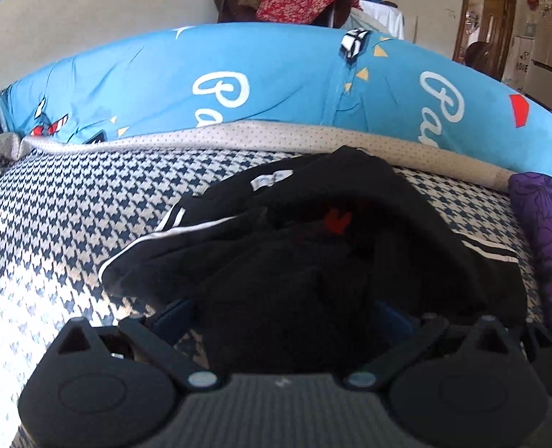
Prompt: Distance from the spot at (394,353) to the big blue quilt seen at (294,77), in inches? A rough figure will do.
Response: Approx. 14 inches

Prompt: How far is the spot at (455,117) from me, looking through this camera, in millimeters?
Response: Approx. 315 millimeters

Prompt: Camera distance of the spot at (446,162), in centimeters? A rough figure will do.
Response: Approx. 32 centimeters

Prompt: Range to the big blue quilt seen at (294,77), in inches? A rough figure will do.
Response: Approx. 13 inches

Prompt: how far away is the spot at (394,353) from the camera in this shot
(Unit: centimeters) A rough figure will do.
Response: Approx. 7 centimeters

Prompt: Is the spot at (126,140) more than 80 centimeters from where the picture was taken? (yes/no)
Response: No

